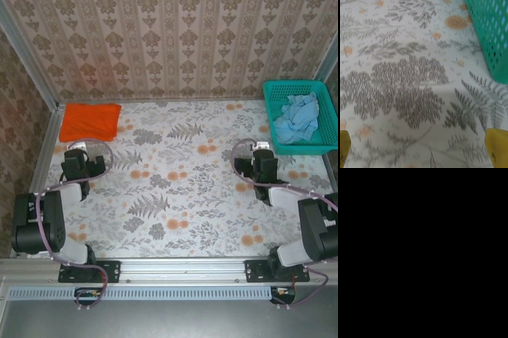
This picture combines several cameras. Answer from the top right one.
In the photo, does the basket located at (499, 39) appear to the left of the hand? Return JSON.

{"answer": false}

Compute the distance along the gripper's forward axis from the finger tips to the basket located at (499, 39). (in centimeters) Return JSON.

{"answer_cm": 9.2}

